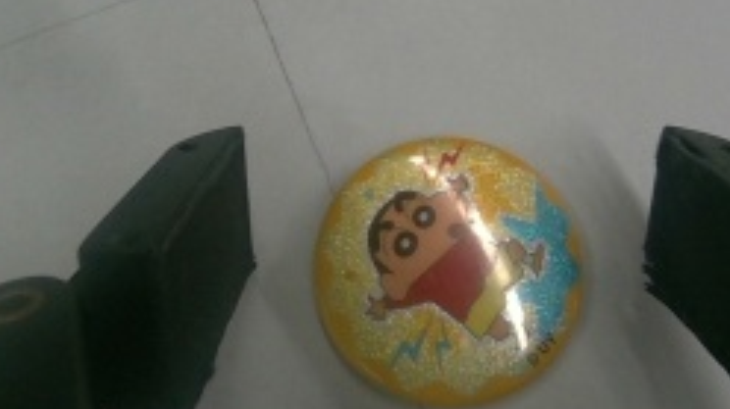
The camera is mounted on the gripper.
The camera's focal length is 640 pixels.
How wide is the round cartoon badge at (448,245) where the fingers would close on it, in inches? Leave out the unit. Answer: 1.7
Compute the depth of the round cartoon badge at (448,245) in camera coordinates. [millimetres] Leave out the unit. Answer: 103
